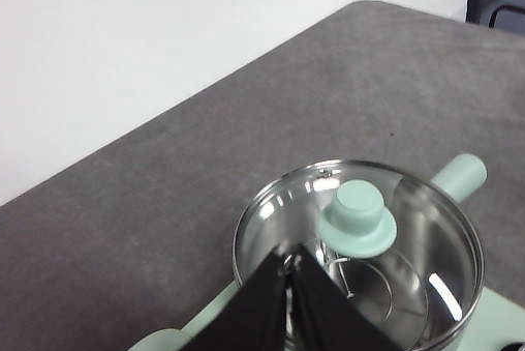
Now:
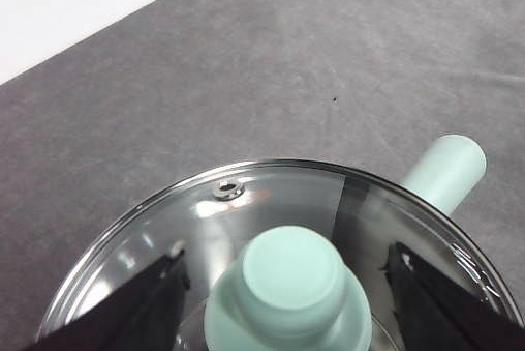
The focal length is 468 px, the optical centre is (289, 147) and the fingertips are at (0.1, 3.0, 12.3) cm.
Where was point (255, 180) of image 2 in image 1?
[338, 174]
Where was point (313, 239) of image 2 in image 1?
[369, 186]
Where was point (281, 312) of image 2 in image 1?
[354, 210]
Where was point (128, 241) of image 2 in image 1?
[280, 191]
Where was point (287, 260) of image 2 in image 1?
[357, 192]
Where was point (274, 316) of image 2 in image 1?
[350, 212]
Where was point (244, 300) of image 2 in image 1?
[337, 208]
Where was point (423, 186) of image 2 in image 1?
[441, 184]
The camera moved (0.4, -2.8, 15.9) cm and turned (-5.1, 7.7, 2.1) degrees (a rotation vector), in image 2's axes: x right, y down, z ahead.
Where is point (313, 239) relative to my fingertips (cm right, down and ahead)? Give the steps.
In image 1: (369, 186)
Lens distortion: small
Without the rotation = (369, 186) rotated by (5.1, -7.7, -2.1) degrees = (306, 142)
Disparity in y = 142 − 239 = -97 px
Pixels from centre = 142 − 147 = -5 px
Depth = (focal length × move down − pixels from centre × move ahead) / disparity = (468 × (-2.8) − (-5) × 15.9) / (-97) = (-1310.4 − (-79.5)) / (-97) = -1230.9 / (-97) = 12.7 cm
Right of the camera = (x − centre x) × depth / focal length = (313 − 289) × 12.7 / 468 = 0.7 cm
Down from the camera = (y − centre y) × depth / focal length = (239 − 147) × 12.7 / 468 = 2.5 cm
From the fingertips = (right, down, depth) − fingertips = (0.7, 2.5, 12.7) − (0.1, 3.0, 12.3) = (0.6, -0.5, 0.4) cm
Would closing now pinch that exact spot? maybe
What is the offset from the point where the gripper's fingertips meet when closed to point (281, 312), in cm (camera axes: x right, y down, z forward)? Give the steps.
In image 1: (354, 210)
Lens distortion: small
Without the rotation = (354, 210) rotated by (5.1, -7.7, -2.1) degrees = (292, 166)
Disparity in y = 166 − 312 = -146 px
Pixels from centre = 166 − 147 = 19 px
Depth = (focal length × move down − pixels from centre × move ahead) / disparity = (468 × (-2.8) − 19 × 15.9) / (-146) = (-1310.4 − 302.1) / (-146) = -1612.5 / (-146) = 11.0 cm
Right of the camera = (x − centre x) × depth / focal length = (281 − 289) × 11.0 / 468 = -0.2 cm
Down from the camera = (y − centre y) × depth / focal length = (312 − 147) × 11.0 / 468 = 3.9 cm
From the fingertips = (right, down, depth) − fingertips = (-0.2, 3.9, 11.0) − (0.1, 3.0, 12.3) = (-0.3, 0.9, -1.3) cm
Would closing now pinch that exact spot? yes
